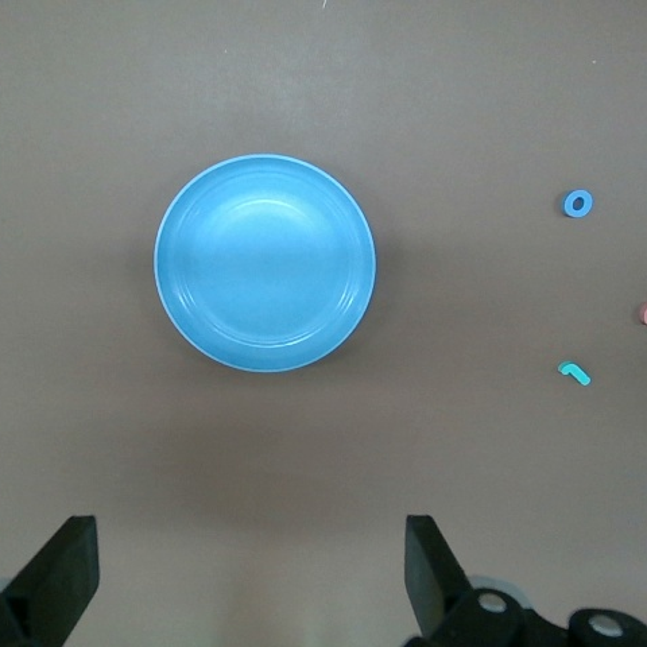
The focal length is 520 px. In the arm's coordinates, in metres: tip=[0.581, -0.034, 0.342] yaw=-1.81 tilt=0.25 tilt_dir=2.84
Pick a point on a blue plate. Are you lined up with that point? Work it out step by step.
Blue plate: pixel (264, 248)
Going straight down, the gripper lands at: (279, 273)
Gap right in the picture ≈ -0.012 m
Gap up in the picture ≈ 0.024 m
Picture right, in the arm's axes = (cos(yaw), sin(yaw)) = (cos(-1.81), sin(-1.81)) = (-0.237, -0.972)
Picture up, in the arm's axes = (-sin(yaw), cos(yaw)) = (0.972, -0.237)
Move = gap right × picture right + gap up × picture up = -0.012 × (-0.237, -0.972) + 0.024 × (0.972, -0.237) = (0.026, 0.006) m
New position = tip + move = (0.581, -0.034) + (0.026, 0.006) = (0.607, -0.028) m
Distance to move = √(0.026² + 0.006²) = 0.027 m
Lined up (within 0.02 m)? 0.027 ≥ 0.02, so no
